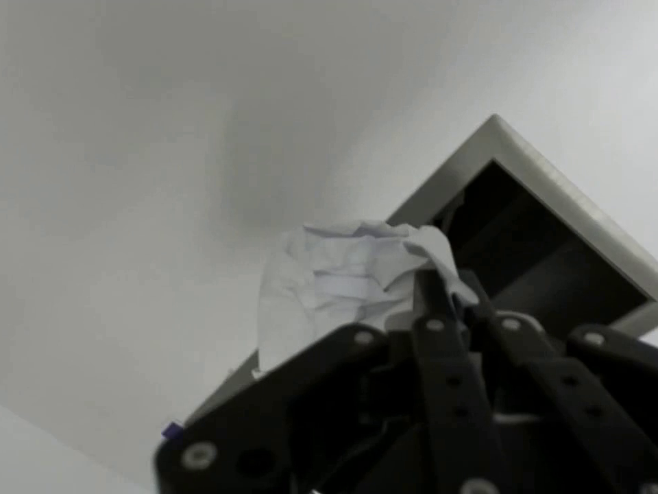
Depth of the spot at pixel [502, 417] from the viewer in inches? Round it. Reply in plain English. Measured from the camera, the spot at pixel [502, 417] is 4 inches away.
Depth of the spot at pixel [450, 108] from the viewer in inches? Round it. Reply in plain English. Measured from the camera, the spot at pixel [450, 108] is 10 inches away.
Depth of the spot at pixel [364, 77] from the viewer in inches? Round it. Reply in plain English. Measured from the camera, the spot at pixel [364, 77] is 10 inches away.
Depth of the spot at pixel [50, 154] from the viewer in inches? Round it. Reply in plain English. Measured from the camera, the spot at pixel [50, 154] is 13 inches away.
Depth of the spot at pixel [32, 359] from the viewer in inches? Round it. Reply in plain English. Measured from the camera, the spot at pixel [32, 359] is 17 inches away.
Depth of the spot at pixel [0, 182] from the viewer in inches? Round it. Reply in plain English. Measured from the camera, the spot at pixel [0, 182] is 14 inches away.
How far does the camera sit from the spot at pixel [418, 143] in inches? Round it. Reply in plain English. Looking through the camera, the spot at pixel [418, 143] is about 10 inches away.
